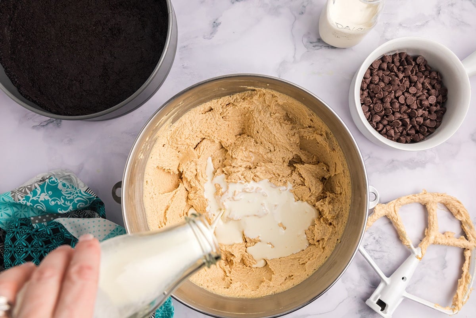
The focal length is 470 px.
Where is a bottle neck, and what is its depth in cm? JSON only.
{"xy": [204, 239], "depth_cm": 32.8}
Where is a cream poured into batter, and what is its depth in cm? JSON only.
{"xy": [258, 216], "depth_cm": 50.0}
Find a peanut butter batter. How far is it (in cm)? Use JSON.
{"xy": [252, 157], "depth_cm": 50.8}
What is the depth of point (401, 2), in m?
0.519
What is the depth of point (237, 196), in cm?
49.9
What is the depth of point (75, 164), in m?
0.521
